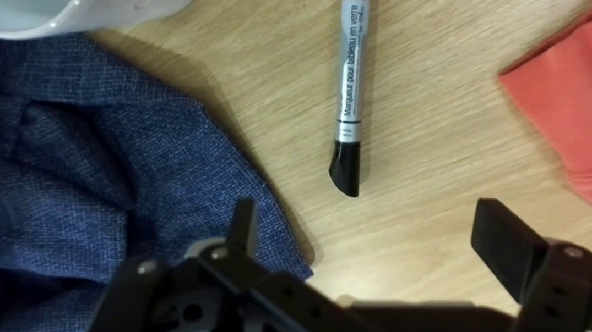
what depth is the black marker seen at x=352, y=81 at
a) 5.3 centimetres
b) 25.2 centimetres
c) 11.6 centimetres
b

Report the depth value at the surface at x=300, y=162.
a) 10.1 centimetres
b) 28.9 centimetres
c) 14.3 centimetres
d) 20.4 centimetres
b

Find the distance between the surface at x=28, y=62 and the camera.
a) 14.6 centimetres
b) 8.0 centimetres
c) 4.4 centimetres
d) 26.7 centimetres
d

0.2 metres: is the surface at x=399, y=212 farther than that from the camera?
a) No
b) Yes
b

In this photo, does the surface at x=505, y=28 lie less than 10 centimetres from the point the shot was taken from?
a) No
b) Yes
a

